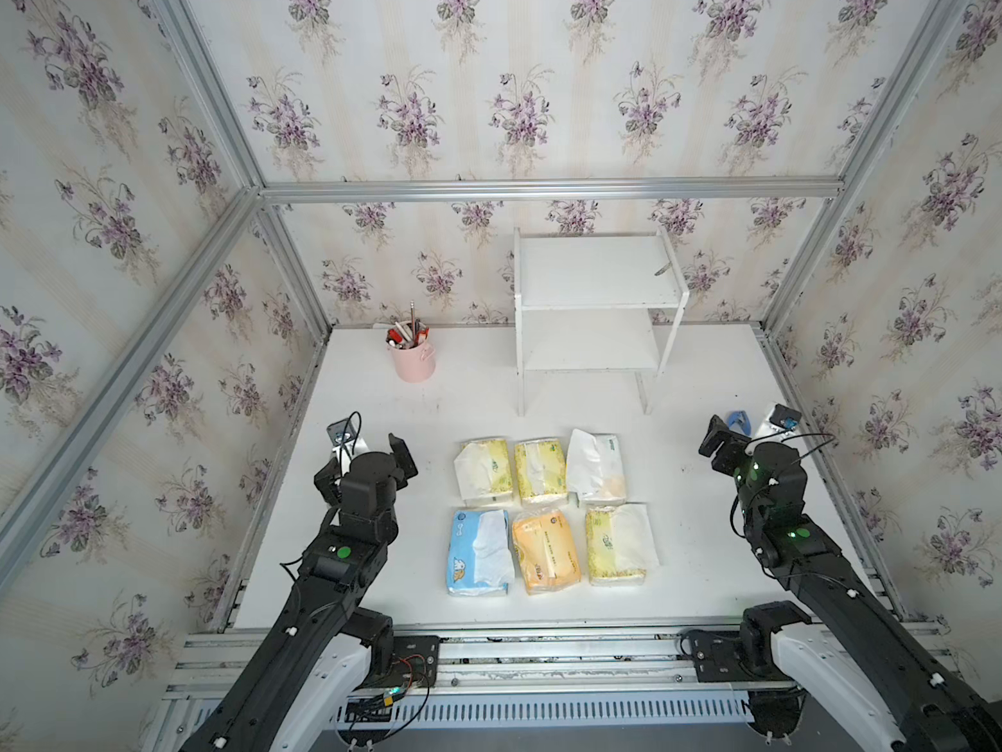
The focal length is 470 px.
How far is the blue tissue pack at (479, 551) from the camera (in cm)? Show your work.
Edge pixels: (446, 551), (512, 551)
Real size ~ 11.4 cm
Apparent size = 512 - 446 = 66 px
Depth = focal length * real size / apparent size = 470 * 11.4 / 66 = 81.2 cm
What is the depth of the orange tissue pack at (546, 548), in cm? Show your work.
Edge pixels: (535, 508), (556, 589)
Real size ~ 14.1 cm
Apparent size = sqrt((556 - 535)**2 + (589 - 508)**2) = 84 px
Depth = focal length * real size / apparent size = 470 * 14.1 / 84 = 78.9 cm
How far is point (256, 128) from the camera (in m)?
0.878
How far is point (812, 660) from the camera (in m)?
0.580
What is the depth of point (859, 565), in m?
0.850
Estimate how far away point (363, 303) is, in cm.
120.3
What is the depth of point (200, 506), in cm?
81.1
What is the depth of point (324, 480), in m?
0.700
